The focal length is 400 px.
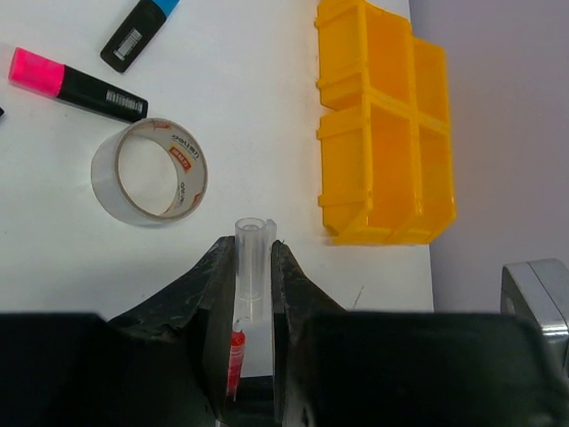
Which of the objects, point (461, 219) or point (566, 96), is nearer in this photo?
point (566, 96)

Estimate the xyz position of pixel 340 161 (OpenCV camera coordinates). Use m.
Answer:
(0.070, -0.065, 0.504)

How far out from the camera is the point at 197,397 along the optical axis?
0.072 meters

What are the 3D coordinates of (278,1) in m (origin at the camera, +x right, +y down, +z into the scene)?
(-0.008, -0.268, 0.500)

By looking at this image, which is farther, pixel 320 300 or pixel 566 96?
pixel 566 96

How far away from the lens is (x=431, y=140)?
25.13 inches

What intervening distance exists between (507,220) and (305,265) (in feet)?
1.312

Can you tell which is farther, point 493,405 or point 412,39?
point 412,39

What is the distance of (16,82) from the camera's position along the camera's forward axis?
27.8 cm

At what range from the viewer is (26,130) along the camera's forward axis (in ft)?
0.939

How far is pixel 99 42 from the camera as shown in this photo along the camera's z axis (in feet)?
1.086

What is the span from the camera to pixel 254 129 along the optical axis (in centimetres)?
45.1

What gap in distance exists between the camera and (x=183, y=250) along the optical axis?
37.3 cm

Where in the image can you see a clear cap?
[250, 236]

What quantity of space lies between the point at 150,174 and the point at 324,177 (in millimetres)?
240

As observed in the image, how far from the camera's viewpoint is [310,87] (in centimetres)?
52.9

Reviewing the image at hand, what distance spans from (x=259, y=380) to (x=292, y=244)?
0.887ft

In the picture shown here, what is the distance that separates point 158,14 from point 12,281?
0.839 feet
